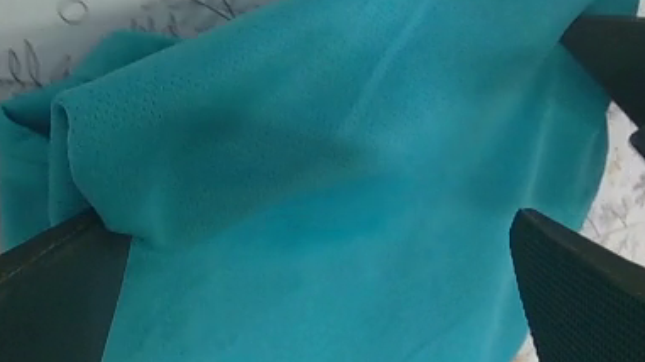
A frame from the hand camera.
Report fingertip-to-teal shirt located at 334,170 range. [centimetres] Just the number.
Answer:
2.4
